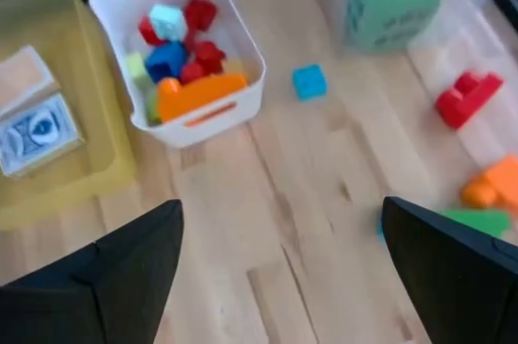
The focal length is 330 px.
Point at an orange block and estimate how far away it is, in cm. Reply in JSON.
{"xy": [509, 187], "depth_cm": 31.5}
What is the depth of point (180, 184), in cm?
36.8
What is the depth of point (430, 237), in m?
0.082
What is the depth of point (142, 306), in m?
0.077
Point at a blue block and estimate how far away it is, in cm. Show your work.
Pixel: (309, 80)
Edges: (305, 66), (314, 99)
Span in pixels = √((314 − 305)² + (99 − 66)²) = 34 px
True span ≈ 3.9 cm
Distance from the camera = focal length × true span ÷ span in pixels = 330 × 3.9 ÷ 34 = 37.9 cm
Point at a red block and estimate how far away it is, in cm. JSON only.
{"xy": [469, 93], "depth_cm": 35.2}
